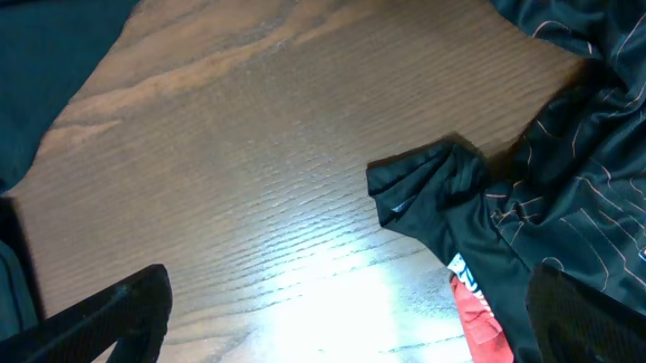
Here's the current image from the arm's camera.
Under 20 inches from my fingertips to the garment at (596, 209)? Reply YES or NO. YES
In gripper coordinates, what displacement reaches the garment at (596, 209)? right: 5.8 inches; down: 1.7 inches; forward: 4.4 inches
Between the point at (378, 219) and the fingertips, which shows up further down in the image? the fingertips
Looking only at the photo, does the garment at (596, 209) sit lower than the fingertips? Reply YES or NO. NO
